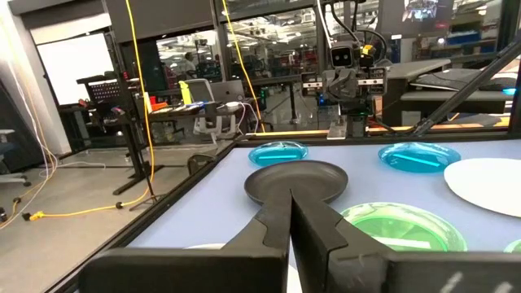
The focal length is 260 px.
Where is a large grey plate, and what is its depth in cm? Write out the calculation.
Location: (313, 177)
Edge pixels: (244, 183), (347, 180)
Span in the image = √((347 − 244)² + (183 − 180)²) = 103 px
Real span ≈ 20.1 cm
Distance = focal length × real span / span in the image = 260 × 20.1 / 103 = 50.7 cm
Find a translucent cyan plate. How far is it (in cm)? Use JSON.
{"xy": [413, 157], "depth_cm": 58.8}
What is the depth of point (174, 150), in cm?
434.5
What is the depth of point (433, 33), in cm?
120.4
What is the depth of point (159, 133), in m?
4.796
